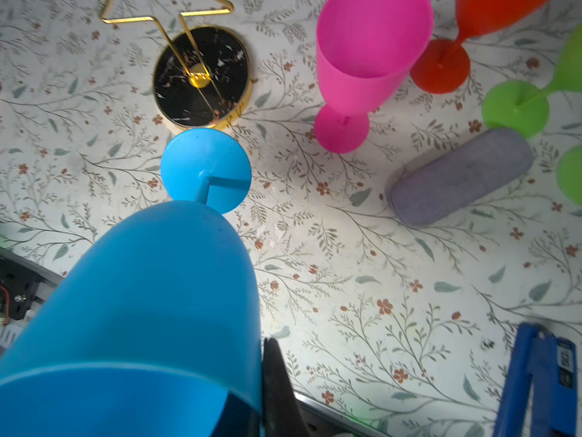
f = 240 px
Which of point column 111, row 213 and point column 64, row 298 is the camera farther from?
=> point column 111, row 213
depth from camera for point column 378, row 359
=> around 32.7 cm
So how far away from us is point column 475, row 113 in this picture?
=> around 35.0 cm
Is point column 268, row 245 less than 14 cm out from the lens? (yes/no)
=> no
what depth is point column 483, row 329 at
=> around 32.7 cm
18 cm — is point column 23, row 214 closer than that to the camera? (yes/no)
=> no
